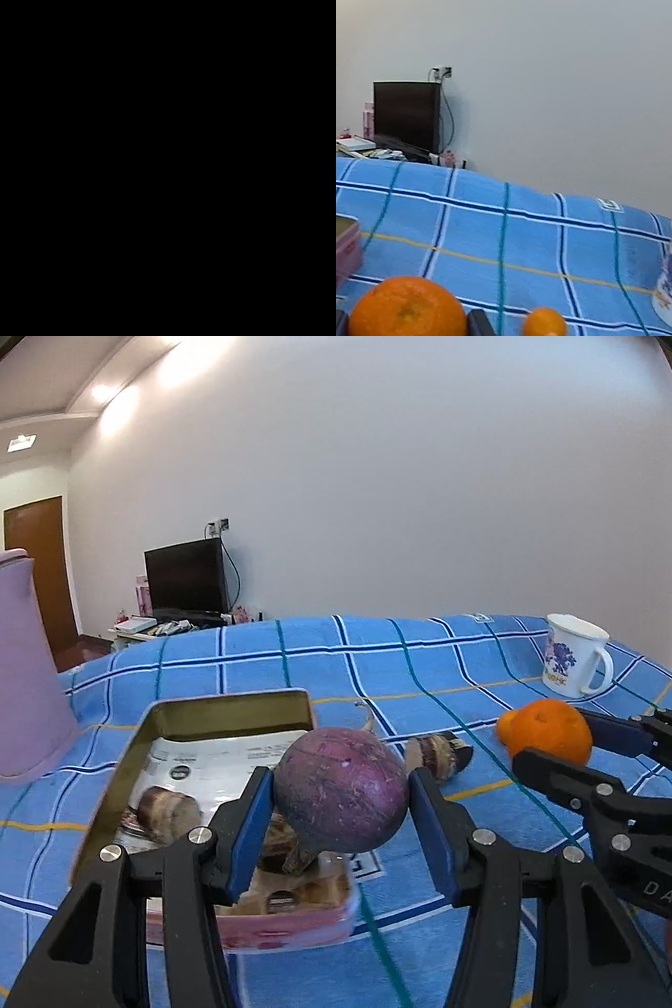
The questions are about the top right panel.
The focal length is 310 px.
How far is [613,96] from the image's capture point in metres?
1.262

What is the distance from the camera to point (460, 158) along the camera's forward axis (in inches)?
74.46

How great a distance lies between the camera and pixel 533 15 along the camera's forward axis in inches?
57.03

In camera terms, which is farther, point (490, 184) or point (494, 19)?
point (494, 19)

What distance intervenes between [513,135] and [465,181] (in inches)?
48.84

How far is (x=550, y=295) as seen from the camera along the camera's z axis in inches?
11.42

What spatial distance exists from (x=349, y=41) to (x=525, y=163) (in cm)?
240.7

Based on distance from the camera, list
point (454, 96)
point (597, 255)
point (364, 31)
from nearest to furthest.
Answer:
1. point (597, 255)
2. point (454, 96)
3. point (364, 31)

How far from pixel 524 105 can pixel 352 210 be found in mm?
1300

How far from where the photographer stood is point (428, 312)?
93 mm

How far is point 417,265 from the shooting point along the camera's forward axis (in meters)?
0.288

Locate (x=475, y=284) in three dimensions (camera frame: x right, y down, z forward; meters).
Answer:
(-0.025, 0.113, 0.280)

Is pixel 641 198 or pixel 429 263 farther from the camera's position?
pixel 641 198

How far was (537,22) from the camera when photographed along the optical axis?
1.437 m

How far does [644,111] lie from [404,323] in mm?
1298

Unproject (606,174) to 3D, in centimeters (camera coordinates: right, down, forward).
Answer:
(46.1, 0.6, 131.7)

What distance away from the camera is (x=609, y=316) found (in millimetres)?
272

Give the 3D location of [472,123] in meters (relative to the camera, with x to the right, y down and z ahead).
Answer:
(-0.174, -0.267, 1.806)

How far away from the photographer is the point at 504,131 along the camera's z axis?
1661 mm

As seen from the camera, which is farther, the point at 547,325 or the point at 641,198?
the point at 641,198

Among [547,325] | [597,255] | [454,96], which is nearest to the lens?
[547,325]

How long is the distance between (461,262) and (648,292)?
24.3cm

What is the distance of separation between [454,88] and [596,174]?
3.350 ft
